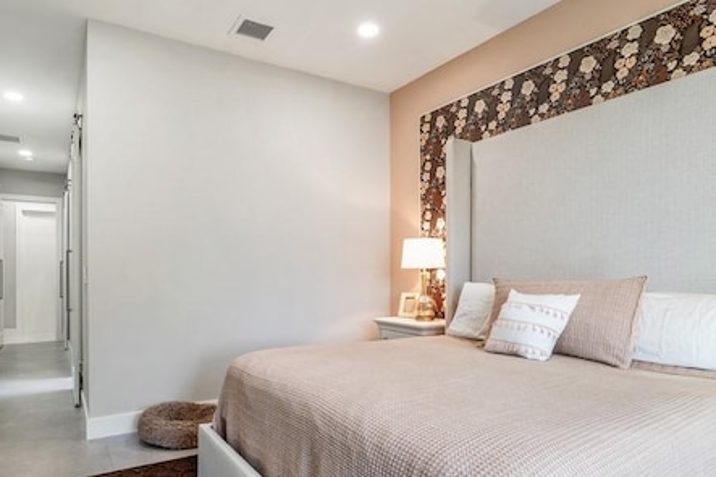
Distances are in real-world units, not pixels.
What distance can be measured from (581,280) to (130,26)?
3.27m

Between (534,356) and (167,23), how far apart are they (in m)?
3.02

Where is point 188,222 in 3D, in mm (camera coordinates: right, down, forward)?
(-1218, -110, 3390)

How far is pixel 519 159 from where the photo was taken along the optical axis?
10.4 feet

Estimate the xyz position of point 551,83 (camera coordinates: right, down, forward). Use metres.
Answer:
(1.21, -0.96, 3.09)

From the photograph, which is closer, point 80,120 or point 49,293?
point 80,120

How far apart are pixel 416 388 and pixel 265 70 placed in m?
3.05

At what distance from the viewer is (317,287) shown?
3962 millimetres

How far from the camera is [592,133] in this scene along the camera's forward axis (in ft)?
9.13

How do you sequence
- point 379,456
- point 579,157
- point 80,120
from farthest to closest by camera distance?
point 80,120, point 579,157, point 379,456

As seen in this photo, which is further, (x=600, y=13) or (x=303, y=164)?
(x=303, y=164)

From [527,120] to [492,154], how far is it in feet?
1.01

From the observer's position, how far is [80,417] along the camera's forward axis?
335 cm

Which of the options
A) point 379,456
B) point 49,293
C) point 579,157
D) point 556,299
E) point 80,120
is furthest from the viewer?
point 49,293

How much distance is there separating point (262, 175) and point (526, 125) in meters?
1.94

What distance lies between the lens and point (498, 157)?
3.33 m

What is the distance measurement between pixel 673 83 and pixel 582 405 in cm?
187

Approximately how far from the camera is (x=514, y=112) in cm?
333

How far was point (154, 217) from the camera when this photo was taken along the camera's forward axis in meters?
3.26

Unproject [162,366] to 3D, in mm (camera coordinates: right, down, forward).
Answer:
(-1361, 891, 3219)

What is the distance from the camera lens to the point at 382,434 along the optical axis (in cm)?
121

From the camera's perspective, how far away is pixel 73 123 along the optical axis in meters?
4.91

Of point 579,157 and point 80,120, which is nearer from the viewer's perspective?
point 579,157
